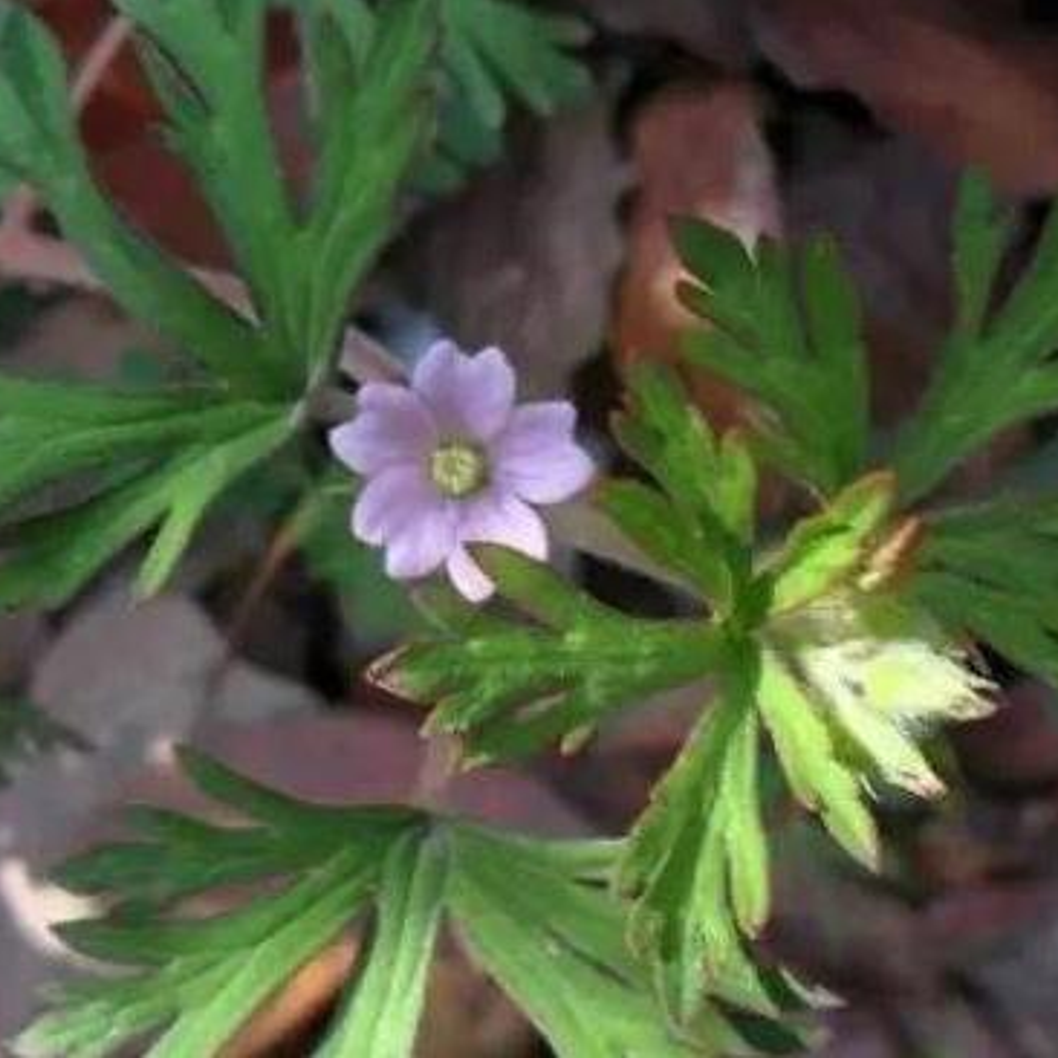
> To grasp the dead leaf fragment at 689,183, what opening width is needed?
1.1 cm
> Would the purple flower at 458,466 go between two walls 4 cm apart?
Yes
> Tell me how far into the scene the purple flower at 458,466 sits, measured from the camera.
27.3 cm
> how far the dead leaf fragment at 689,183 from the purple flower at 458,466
6.9 cm
